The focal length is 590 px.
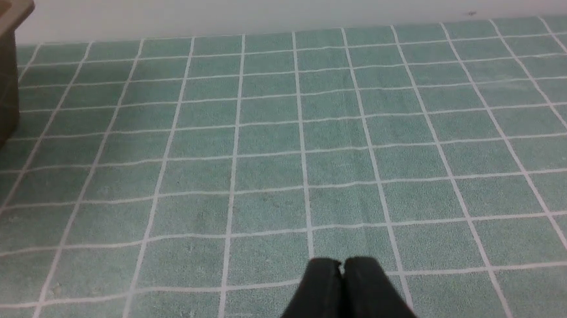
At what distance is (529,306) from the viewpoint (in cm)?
31.5

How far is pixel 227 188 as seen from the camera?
40.6cm

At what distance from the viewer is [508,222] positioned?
36.8 centimetres

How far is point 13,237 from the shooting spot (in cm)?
38.5

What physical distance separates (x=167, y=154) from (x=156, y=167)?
0.051 feet

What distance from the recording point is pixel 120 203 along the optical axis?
1.328 feet

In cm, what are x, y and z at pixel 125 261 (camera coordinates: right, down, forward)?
(-9.3, 6.0, 35.8)

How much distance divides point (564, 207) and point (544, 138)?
0.252 feet

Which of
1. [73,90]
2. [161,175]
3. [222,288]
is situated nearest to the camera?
[222,288]

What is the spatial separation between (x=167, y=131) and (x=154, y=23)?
194mm

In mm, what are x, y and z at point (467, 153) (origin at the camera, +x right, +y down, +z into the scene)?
(135, -4, 428)

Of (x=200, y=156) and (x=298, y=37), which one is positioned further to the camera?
(x=298, y=37)

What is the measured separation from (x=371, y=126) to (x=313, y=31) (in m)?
0.185

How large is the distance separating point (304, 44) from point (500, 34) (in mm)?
195

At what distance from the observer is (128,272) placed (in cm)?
35.1

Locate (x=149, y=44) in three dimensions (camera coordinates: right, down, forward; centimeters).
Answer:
(-13.4, -11.6, 60.5)

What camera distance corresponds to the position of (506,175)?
1.326 ft

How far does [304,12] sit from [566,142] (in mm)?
295

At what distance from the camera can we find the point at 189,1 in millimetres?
601

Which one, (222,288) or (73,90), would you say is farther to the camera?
(73,90)

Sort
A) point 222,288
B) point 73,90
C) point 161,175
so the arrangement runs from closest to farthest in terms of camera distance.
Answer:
point 222,288
point 161,175
point 73,90

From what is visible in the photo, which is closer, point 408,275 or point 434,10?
point 408,275

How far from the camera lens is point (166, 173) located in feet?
1.386
